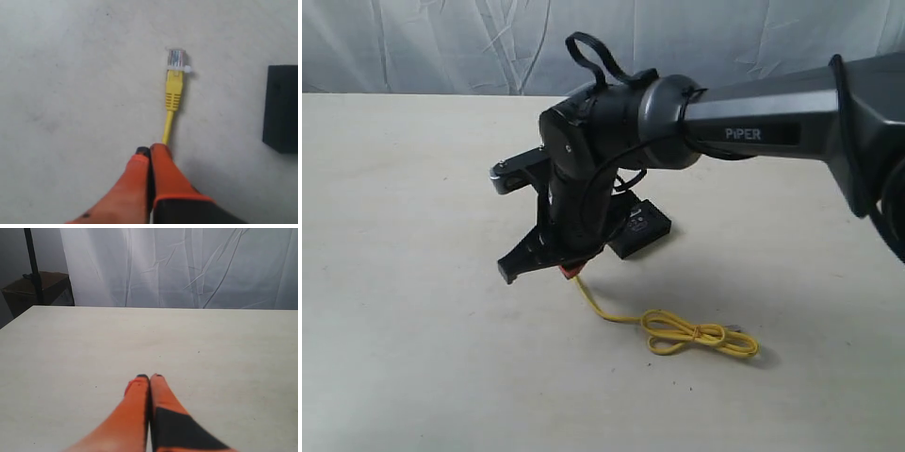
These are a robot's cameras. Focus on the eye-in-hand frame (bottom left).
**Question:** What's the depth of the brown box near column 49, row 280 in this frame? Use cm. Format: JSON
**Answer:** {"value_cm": 95.5}

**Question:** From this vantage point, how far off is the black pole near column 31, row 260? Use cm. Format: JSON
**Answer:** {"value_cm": 77.9}

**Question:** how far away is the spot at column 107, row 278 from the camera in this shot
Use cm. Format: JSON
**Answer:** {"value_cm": 78.5}

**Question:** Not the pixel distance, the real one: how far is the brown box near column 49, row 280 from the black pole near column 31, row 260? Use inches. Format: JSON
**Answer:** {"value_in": 7.1}

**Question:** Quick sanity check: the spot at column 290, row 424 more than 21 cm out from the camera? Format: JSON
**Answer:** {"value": true}

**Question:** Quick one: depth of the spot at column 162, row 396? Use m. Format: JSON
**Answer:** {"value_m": 0.093}

